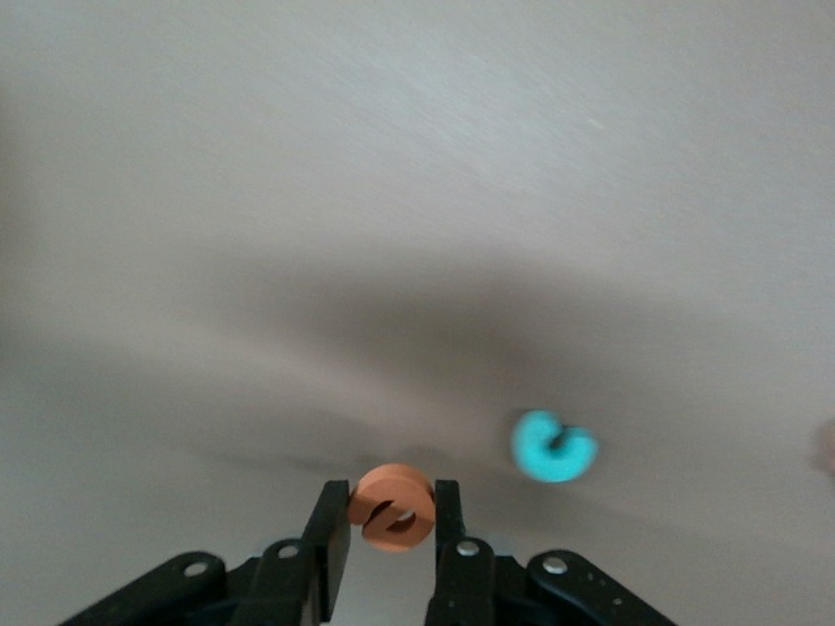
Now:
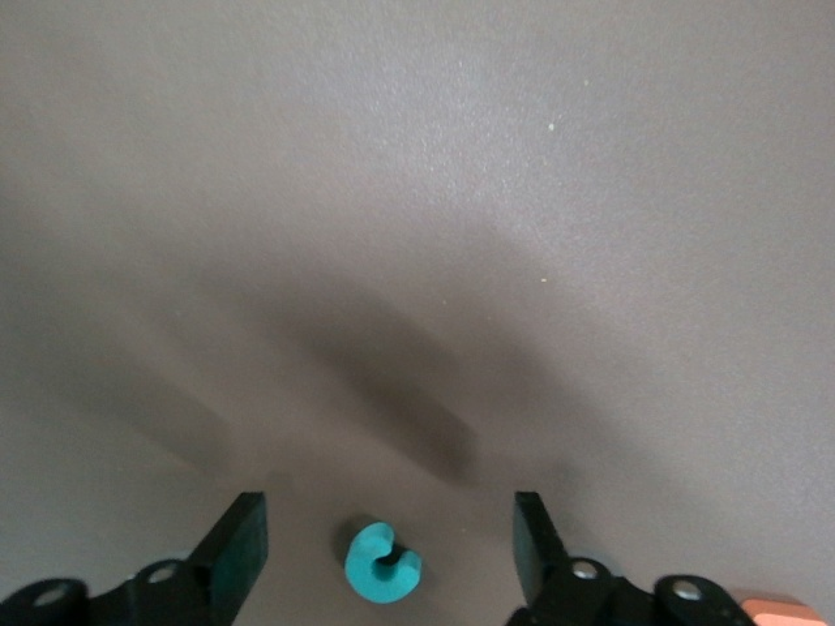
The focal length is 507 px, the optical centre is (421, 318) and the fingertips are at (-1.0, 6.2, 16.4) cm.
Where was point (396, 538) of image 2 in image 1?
[560, 420]
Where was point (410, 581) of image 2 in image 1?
[587, 451]
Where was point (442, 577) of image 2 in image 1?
[616, 440]
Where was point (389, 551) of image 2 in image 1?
[556, 431]
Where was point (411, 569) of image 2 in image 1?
[584, 440]
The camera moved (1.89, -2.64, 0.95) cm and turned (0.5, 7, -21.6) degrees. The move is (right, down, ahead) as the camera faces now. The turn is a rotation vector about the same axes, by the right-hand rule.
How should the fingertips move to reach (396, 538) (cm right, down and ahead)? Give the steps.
In image 1: (560, 420)
Lens distortion: small
Corrected for the turn = (560, 420) rotated by (-0.5, -7, 21.6) degrees = (450, 454)
Parallax in y = 454 - 538 = -84 px
Pixels from centre = 454 - 318 = 136 px
Depth = (focal length × move down - pixels from centre × move ahead) / parallax = (507 × (-2.64) - 136 × 0.95) / (-84) = (-1338.48 - 129.2) / (-84) = -1467.68 / (-84) = 17.5 cm
Right of the camera = (x - centre x) × depth / focal length = (396 - 421) × 17.5 / 507 = -0.9 cm
Down from the camera = (y - centre y) × depth / focal length = (538 - 318) × 17.5 / 507 = 7.6 cm
From the fingertips = (right, down, depth) - fingertips = (-0.9, 7.6, 17.5) - (-1.0, 6.2, 16.4) = (0.1, 1.4, 1.1) cm
Would the fingertips close on that exact spot? maybe
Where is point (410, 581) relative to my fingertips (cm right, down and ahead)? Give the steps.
In image 1: (587, 451)
Lens distortion: small
Corrected for the turn = (587, 451) rotated by (-0.5, -7, 21.6) degrees = (463, 492)
Parallax in y = 492 - 581 = -89 px
Pixels from centre = 492 - 318 = 174 px
Depth = (focal length × move down - pixels from centre × move ahead) / parallax = (507 × (-2.64) - 174 × 0.95) / (-89) = (-1338.48 - 165.3) / (-89) = -1503.78 / (-89) = 16.9 cm
Right of the camera = (x - centre x) × depth / focal length = (410 - 421) × 16.9 / 507 = -0.4 cm
Down from the camera = (y - centre y) × depth / focal length = (581 - 318) × 16.9 / 507 = 8.8 cm
From the fingertips = (right, down, depth) - fingertips = (-0.4, 8.8, 16.9) - (-1.0, 6.2, 16.4) = (0.6, 2.6, 0.5) cm
Would the fingertips close on that exact spot? no
